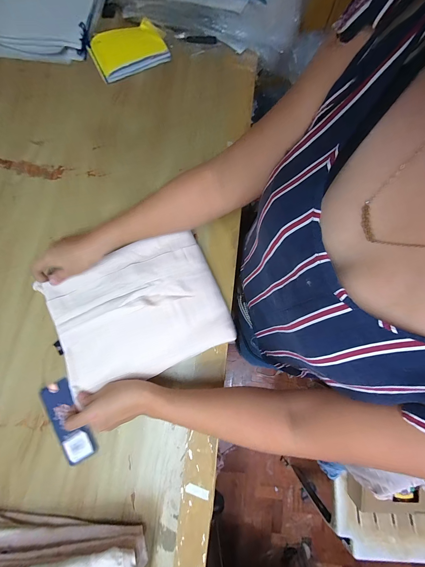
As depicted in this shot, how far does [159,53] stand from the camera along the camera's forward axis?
49.0 cm

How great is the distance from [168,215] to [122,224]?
0.067 m

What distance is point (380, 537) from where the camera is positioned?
756 mm

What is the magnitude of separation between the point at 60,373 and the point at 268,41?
0.728 meters

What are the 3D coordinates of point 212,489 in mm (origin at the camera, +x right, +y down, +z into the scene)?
(-1, 301, 355)

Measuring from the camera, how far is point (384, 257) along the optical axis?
0.172 metres

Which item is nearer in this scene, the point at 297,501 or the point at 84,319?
the point at 84,319

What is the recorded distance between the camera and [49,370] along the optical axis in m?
0.384

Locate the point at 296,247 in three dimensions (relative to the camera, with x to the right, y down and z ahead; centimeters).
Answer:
(7.6, -3.2, 22.0)

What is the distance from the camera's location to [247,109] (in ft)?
1.608

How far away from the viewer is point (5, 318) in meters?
0.402

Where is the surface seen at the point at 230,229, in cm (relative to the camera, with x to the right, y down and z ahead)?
(3.2, -9.4, 42.8)

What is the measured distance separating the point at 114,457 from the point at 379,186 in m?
0.463

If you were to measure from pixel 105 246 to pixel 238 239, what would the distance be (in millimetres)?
217

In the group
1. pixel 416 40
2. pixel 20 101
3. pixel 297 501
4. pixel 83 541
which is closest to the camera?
pixel 416 40

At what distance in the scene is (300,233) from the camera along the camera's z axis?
21.2 centimetres

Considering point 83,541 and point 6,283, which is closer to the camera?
point 83,541

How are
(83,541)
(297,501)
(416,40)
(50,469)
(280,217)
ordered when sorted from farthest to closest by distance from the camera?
(297,501) > (50,469) > (83,541) > (280,217) > (416,40)

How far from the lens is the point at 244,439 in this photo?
0.274m

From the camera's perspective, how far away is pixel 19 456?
35.9cm

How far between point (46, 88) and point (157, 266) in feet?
1.498

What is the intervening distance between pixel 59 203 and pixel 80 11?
0.479 metres

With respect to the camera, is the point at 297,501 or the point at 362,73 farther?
the point at 297,501
